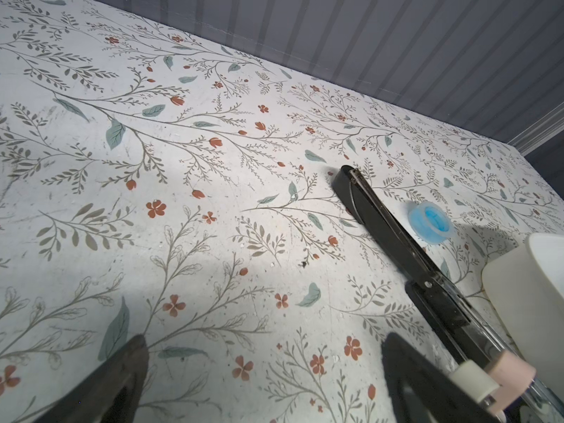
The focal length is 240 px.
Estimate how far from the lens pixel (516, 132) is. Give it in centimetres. around 69.9 centimetres
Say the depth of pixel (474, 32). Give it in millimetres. around 484 millimetres
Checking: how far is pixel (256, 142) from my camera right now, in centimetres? around 29.4 centimetres
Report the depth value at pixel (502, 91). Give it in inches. around 23.3 inches
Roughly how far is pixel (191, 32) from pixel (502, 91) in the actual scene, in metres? around 0.699 metres
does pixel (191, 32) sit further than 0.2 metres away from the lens yes
